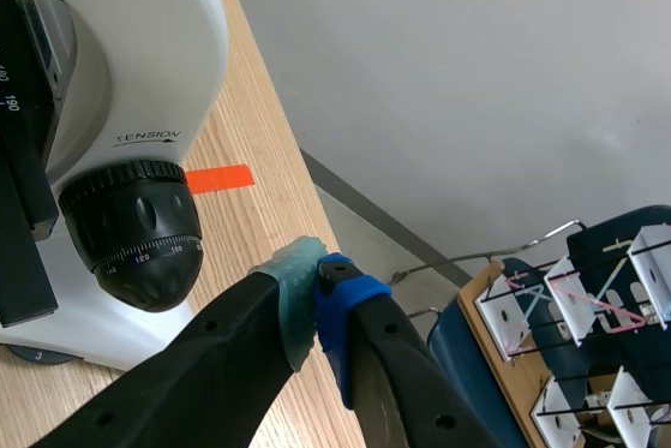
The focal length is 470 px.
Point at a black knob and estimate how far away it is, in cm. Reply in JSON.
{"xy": [129, 210], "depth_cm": 19.4}
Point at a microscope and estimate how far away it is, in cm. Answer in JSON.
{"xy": [96, 72], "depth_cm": 15.0}
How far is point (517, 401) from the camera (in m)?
1.028
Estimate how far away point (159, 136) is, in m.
0.191
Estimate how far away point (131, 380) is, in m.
0.071
